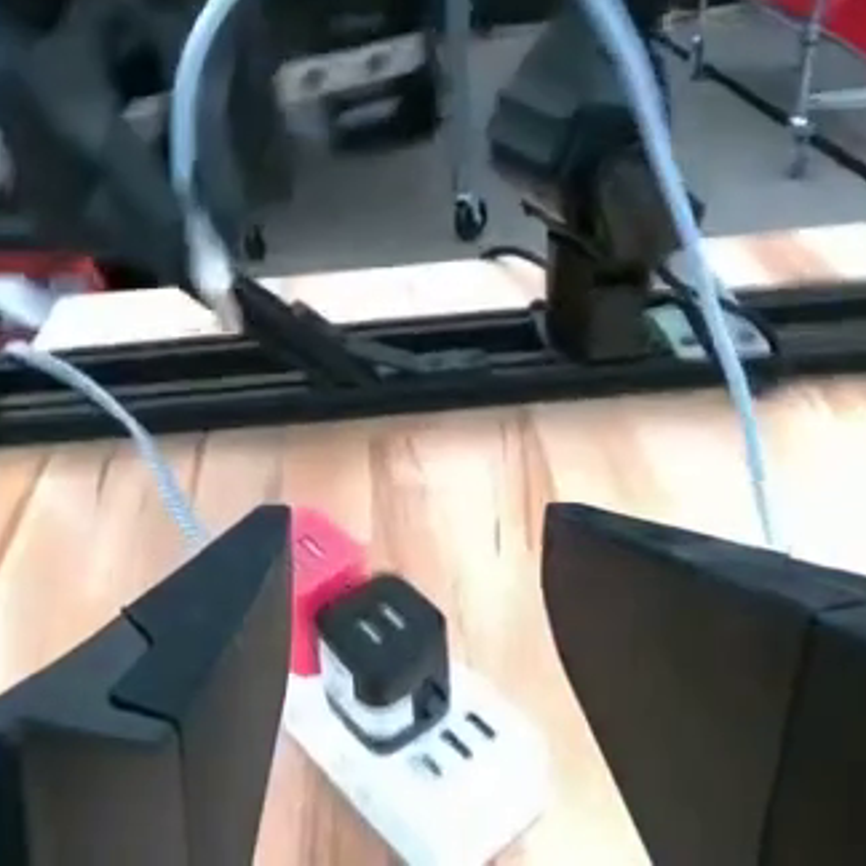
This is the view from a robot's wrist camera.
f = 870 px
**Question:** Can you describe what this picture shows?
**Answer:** Two dark gripper jaws reach over a wooden table toward a white power strip with a black adapter and a pinkish-red one on it, with pale cables, a black rail and other equipment behind.

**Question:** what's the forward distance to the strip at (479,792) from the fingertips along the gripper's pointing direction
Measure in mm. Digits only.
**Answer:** 99

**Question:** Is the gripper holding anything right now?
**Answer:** No, its two dark jaws are open and nothing is gripped between them.

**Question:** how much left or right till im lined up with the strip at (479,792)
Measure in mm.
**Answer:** right by 33

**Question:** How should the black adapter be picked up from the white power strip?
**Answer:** Grip it firmly by its opposite sides and pull it straight out of the strip, keeping the strip steady.

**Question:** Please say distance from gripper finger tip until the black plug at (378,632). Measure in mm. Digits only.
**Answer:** 152

